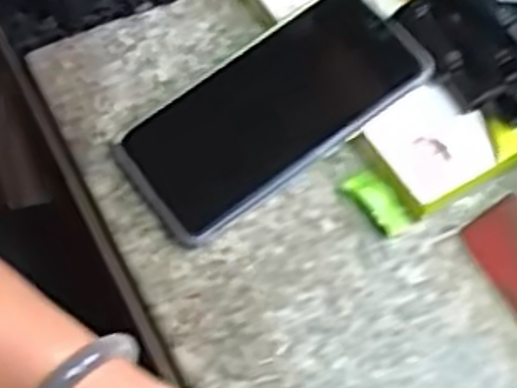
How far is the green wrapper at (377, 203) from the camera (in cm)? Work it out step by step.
Edge pixels: (352, 174), (406, 231)
Real span: about 3.9 cm
Apparent span = sqrt((406 - 352)^2 + (231 - 174)^2) = 79 px
Focal length: about 950 px
Distance = focal length * real span / apparent span = 950 * 3.9 / 79 = 46.9 cm
